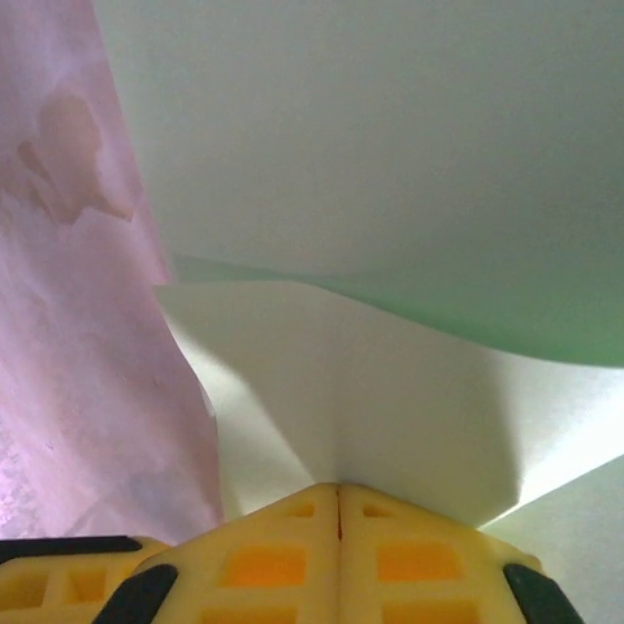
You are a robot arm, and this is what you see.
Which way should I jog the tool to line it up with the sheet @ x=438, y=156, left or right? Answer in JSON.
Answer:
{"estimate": "right"}
